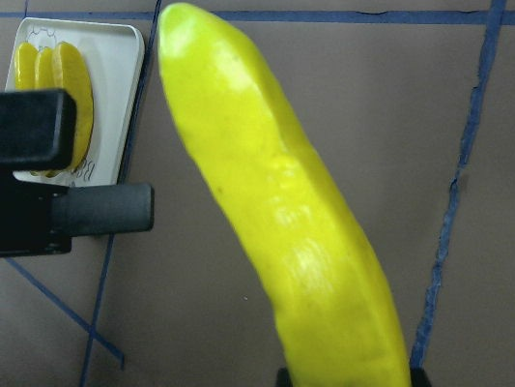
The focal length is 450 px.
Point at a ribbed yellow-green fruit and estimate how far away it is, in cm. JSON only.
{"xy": [310, 252], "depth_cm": 12.6}
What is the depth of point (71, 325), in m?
0.585
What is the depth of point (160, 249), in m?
0.492
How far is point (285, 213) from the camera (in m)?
0.131
